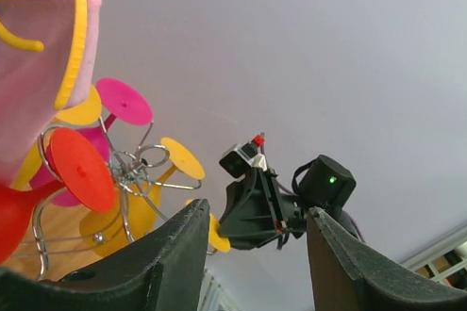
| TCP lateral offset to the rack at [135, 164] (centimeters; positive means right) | -13.0 |
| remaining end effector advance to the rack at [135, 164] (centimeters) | 16.0 |
